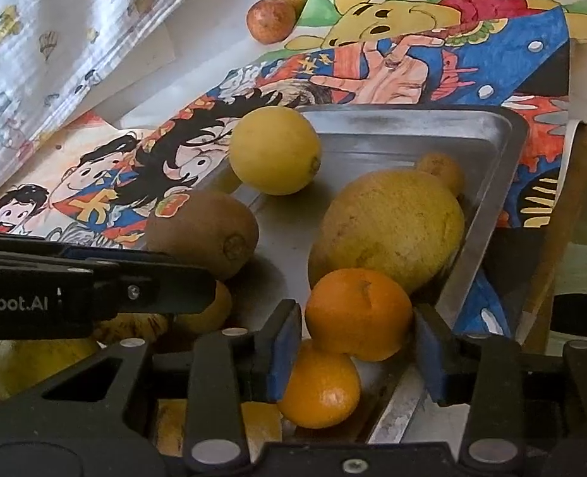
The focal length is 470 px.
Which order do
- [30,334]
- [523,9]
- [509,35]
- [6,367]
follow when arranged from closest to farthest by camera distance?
[30,334], [6,367], [509,35], [523,9]

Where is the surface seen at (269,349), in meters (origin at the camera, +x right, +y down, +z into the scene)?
(-0.006, 0.026, 0.107)

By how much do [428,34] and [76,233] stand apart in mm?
326

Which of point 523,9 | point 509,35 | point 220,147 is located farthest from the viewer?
point 523,9

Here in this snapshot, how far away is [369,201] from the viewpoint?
0.601 feet

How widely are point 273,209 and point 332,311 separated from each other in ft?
0.523

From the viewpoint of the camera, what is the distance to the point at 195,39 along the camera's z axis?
0.578m

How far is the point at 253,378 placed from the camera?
0.098 metres

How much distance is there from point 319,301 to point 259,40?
1.722 feet

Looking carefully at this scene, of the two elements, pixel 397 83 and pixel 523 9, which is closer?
pixel 397 83

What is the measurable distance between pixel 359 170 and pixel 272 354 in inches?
8.14

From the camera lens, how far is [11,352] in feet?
0.616

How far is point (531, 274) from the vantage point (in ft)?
0.625

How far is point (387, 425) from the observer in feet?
0.492

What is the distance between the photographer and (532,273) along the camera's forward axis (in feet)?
0.625

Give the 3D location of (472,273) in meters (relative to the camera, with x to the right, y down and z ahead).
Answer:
(0.073, 0.015, 0.184)

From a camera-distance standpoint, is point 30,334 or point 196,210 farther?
point 196,210

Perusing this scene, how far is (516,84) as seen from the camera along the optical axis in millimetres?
280

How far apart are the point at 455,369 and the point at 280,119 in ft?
0.705

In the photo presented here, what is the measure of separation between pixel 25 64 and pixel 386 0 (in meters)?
0.434

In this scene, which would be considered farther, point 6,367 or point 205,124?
point 205,124

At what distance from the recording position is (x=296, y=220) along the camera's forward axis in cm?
27.9

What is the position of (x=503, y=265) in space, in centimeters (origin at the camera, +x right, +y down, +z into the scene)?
(9.5, 1.3, 20.0)
